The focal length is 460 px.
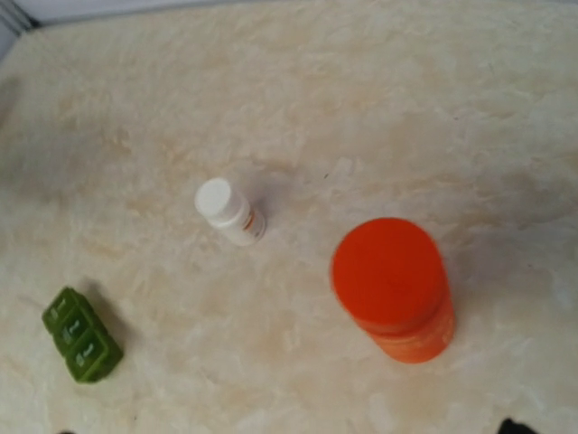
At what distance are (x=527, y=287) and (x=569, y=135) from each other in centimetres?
12.1

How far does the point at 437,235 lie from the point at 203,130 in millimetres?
247

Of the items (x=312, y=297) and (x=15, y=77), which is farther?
(x=15, y=77)

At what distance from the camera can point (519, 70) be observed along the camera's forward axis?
0.341 meters

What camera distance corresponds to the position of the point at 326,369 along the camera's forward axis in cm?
29.7

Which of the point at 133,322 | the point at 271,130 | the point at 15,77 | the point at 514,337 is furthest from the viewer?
the point at 15,77

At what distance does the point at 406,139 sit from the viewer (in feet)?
1.157

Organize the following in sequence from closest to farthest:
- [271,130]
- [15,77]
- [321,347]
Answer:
[321,347]
[271,130]
[15,77]

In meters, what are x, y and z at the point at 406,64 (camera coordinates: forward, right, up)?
(0.385, 0.107, 0.133)

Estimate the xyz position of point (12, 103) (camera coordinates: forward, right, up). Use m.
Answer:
(0.642, -0.422, 0.176)

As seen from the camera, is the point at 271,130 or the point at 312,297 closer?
the point at 312,297

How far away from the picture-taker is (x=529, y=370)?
25.0 centimetres

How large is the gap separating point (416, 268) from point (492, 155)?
0.554 ft

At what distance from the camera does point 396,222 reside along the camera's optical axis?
0.209m

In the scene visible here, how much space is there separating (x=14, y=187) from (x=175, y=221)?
10.98 inches

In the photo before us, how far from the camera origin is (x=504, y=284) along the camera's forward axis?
27.8cm

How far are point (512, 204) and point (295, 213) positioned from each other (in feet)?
0.527

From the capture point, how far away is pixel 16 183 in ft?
1.752

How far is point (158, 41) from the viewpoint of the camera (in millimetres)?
550

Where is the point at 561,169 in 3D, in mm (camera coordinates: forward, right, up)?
(295, 195, 34)

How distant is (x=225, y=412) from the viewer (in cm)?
30.8

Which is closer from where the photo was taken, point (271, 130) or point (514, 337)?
point (514, 337)

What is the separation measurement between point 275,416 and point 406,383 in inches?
3.55
